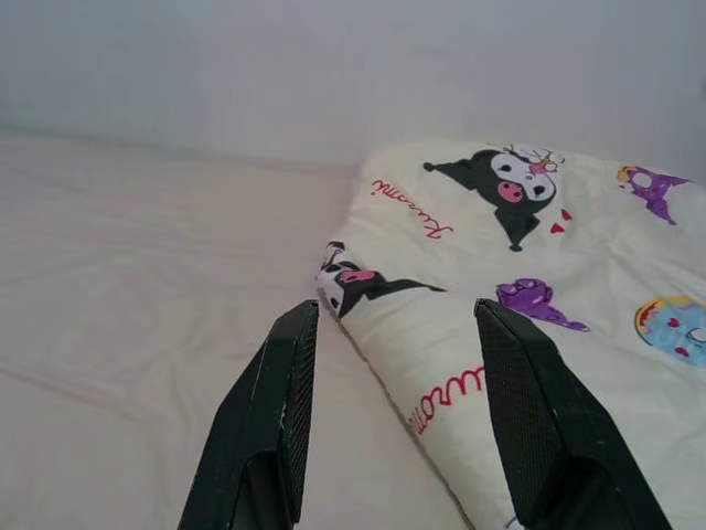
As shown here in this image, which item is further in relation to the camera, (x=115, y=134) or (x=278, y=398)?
(x=115, y=134)

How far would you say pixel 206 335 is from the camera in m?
0.558

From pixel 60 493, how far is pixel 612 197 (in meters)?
0.839

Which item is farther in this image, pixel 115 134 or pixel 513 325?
pixel 115 134

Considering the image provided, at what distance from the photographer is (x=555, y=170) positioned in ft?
2.503

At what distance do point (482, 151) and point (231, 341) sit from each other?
53.7cm

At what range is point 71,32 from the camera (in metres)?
0.874

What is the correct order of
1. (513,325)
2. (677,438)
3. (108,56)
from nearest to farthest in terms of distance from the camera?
(513,325), (677,438), (108,56)

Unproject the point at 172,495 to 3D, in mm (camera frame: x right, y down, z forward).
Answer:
(-163, 214, 397)

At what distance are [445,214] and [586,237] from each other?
21.5 centimetres

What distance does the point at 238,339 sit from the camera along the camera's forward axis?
1.814ft

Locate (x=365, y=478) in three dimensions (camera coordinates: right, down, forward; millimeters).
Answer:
(11, 205, 412)

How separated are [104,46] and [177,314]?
2.078 ft

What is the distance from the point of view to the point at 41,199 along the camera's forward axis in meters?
0.820

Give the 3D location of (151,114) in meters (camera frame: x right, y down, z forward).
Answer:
(-0.431, -0.307, 0.943)

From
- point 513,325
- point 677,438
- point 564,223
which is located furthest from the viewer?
point 564,223

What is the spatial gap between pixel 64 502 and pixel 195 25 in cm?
78.8

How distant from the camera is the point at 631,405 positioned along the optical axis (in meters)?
0.373

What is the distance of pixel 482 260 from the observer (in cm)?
62.8

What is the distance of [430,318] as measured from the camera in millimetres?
444

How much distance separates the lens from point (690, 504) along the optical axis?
30.8cm

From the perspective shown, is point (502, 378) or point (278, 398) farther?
point (502, 378)

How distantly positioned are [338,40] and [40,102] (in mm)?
691
